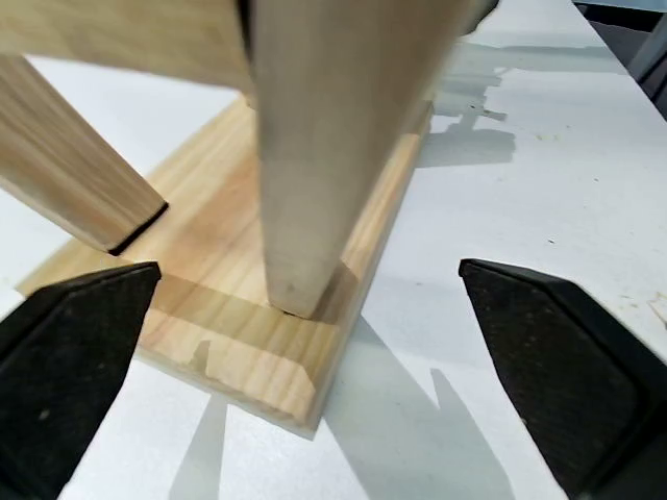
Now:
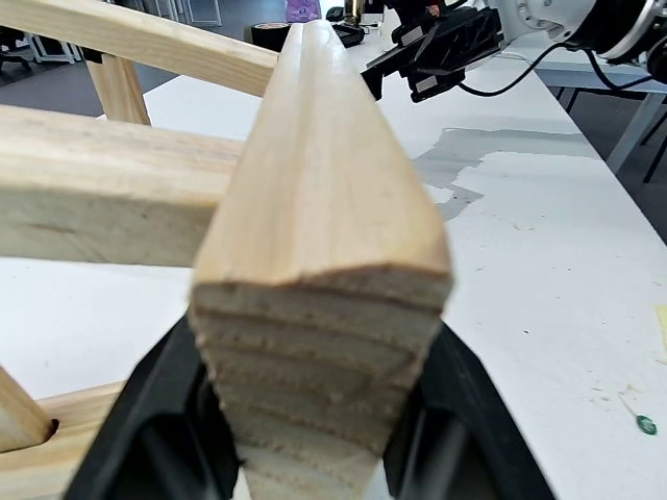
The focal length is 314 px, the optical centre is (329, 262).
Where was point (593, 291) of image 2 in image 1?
[621, 201]
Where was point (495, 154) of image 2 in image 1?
[514, 63]
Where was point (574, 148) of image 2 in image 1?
[597, 61]
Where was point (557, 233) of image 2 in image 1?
[582, 144]
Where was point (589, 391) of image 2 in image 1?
[617, 298]
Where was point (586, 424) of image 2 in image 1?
hidden
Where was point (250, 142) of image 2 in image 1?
moved
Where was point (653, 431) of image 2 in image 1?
out of view
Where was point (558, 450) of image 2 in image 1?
hidden
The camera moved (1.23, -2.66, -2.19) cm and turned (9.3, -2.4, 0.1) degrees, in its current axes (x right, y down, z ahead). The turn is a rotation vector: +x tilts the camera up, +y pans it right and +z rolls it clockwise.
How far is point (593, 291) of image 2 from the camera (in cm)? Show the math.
In image 1: (621, 201)
Lens distortion: small
Without the rotation = (621, 201) rotated by (-9.3, 2.4, -0.1) degrees = (641, 251)
Parallax in x = 641 − 593 = 48 px
Pixels from centre = 641 − 329 = 312 px
Depth = (focal length × move right − pixels from centre × move ahead) ÷ parallax = (314 × 1.23 − 312 × (-2.19)) ÷ 48 = (386.22 − (-683.28)) ÷ 48 = 1069.5 ÷ 48 = 22.3 cm
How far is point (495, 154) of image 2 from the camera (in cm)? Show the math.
In image 1: (514, 63)
Lens distortion: small
Without the rotation = (514, 63) rotated by (-9.3, 2.4, -0.1) degrees = (515, 124)
Parallax in y = 124 − 154 = -30 px
Pixels from centre = 124 − 262 = -138 px
Depth = (focal length × move down − pixels from centre × move ahead) ÷ parallax = (314 × (-2.66) − (-138) × (-2.19)) ÷ (-30) = (-835.24 − 302.22) ÷ (-30) = -1137.46 ÷ (-30) = 37.9 cm
